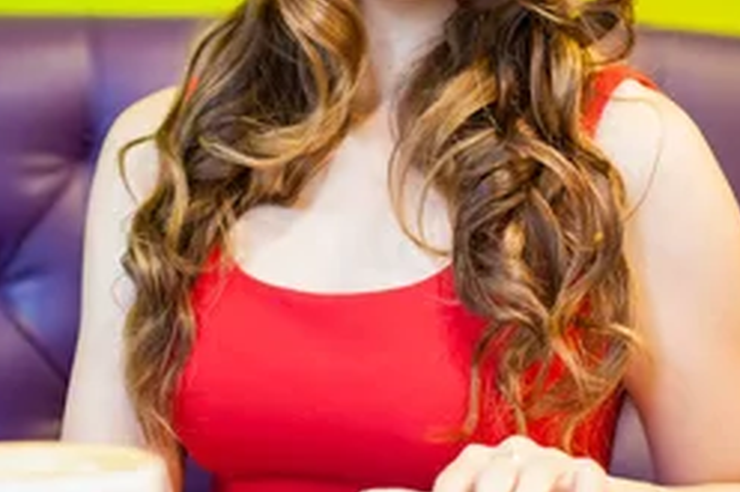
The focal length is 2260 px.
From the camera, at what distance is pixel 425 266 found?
1.76 meters

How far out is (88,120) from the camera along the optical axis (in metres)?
2.11

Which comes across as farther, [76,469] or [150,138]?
[150,138]

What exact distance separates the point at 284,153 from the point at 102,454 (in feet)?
2.60

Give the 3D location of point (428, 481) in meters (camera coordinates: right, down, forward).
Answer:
(0.04, 0.18, 1.74)

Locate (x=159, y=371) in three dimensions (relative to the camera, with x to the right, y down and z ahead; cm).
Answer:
(-16, 10, 177)

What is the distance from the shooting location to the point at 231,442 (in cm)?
175

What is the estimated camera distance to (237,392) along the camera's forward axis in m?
1.72

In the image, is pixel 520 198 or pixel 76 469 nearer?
pixel 76 469

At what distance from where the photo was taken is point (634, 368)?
1.80m

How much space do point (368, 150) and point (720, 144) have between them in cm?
52

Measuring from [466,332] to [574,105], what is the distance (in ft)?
0.68

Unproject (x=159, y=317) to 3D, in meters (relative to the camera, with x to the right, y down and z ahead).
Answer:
(-0.16, 0.06, 1.77)

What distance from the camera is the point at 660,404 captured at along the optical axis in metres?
1.81

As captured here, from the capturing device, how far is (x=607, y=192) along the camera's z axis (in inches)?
69.6

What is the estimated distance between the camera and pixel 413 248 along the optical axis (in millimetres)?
1772

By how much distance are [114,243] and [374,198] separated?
228 millimetres

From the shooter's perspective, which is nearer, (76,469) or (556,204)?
(76,469)

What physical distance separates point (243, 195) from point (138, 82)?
1.14 ft

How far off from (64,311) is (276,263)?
1.31ft

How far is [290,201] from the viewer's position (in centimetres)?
181
